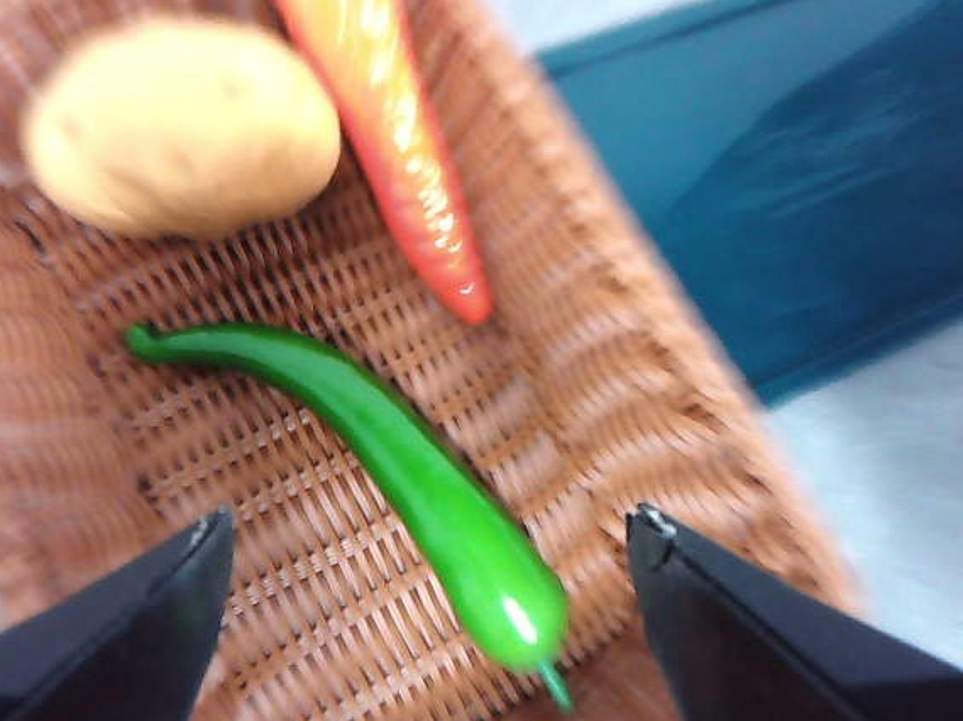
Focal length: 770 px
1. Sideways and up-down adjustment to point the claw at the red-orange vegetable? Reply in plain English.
Shift it 1.4 cm left and 6.2 cm up.
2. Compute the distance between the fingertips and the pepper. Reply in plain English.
About 10.1 cm.
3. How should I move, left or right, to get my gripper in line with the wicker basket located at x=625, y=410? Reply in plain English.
That's right.
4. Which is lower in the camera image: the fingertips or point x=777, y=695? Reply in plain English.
In the camera image, point x=777, y=695 appears lower than the fingertips.
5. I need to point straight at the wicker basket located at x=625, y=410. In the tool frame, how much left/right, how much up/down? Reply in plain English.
You'd move 6.1 cm right and 2.4 cm down.
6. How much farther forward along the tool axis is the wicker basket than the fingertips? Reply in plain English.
11.2 cm in the pointing direction.
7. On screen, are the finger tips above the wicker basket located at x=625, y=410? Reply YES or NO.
NO.
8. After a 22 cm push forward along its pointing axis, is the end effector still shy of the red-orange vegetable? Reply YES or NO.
NO
